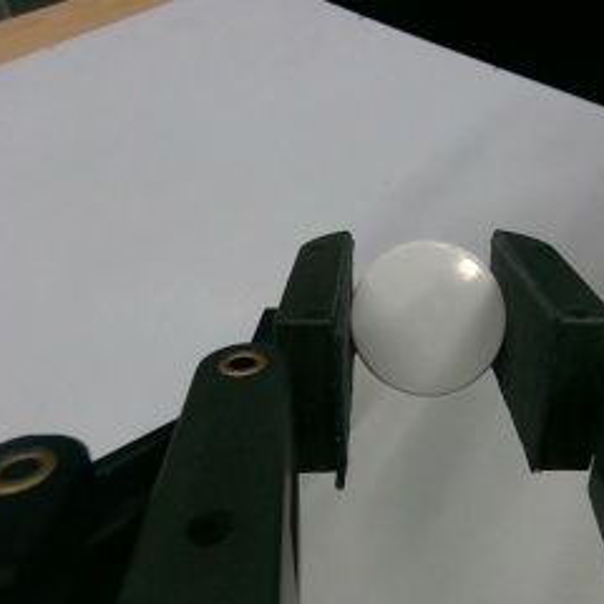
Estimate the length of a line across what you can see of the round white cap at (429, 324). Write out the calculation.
Real size ≈ 2.4 cm
Endpoints: (429, 240), (429, 396)
Apparent size = 396 − 240 = 156 px
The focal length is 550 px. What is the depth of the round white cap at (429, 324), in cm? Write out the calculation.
Depth = focal length × real size / apparent size = 550 × 2.4 / 156 = 8.5 cm
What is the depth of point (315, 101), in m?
0.365
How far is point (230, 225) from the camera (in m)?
0.282
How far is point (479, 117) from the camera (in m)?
0.367
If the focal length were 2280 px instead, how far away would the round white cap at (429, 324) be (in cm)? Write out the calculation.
Depth = focal length × real size / apparent size = 2280 × 2.4 / 156 = 35.1 cm
